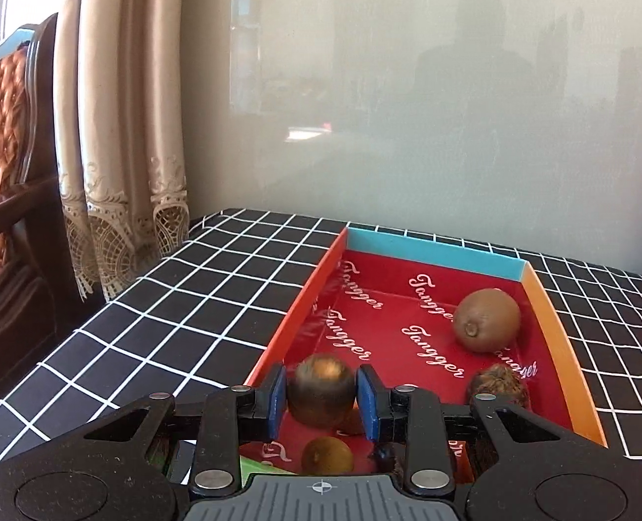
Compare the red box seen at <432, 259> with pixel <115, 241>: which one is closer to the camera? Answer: The red box seen at <432, 259>
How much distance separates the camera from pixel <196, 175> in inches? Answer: 22.9 inches
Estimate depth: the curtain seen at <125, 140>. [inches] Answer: 18.2 inches
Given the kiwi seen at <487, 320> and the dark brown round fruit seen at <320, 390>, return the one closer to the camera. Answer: The dark brown round fruit
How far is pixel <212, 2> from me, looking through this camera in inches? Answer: 17.9 inches
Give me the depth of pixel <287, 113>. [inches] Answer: 19.9 inches
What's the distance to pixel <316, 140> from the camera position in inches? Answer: 20.1 inches
